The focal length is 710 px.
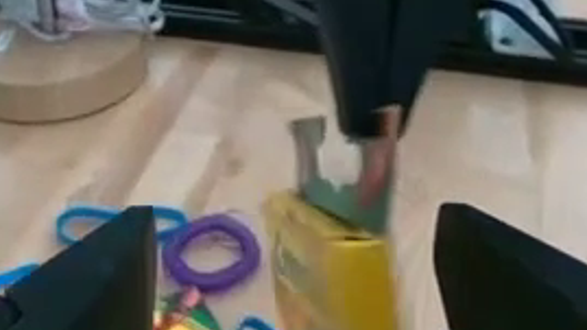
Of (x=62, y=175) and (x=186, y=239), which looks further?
(x=62, y=175)

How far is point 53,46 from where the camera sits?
493 mm

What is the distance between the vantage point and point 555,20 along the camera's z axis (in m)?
0.54

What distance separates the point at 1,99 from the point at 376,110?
1.366 ft

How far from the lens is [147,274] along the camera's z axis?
9.5 cm

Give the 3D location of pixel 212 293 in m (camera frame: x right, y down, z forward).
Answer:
(-0.042, 0.066, 0.365)

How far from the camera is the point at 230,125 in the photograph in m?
0.48

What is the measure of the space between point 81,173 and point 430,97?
252 millimetres

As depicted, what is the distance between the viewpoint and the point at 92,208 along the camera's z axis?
40.8cm

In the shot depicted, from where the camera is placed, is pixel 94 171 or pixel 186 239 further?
pixel 94 171

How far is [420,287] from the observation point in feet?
1.23

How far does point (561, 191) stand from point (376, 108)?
0.35 m

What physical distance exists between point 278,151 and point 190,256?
4.29 inches

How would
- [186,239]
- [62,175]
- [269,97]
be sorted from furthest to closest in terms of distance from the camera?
[269,97] > [62,175] > [186,239]

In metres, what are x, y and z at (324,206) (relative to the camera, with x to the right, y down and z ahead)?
(0.005, 0.007, 0.129)

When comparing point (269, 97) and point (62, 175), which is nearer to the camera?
point (62, 175)

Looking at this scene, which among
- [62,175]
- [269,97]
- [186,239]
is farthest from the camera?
[269,97]

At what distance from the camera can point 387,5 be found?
115 millimetres

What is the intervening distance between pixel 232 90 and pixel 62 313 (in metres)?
0.46

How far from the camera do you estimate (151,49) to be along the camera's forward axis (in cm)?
56.6

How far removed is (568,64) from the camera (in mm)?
527

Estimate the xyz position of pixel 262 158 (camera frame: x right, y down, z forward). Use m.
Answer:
(-0.021, -0.005, 0.457)

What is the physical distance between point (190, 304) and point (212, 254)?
41 mm
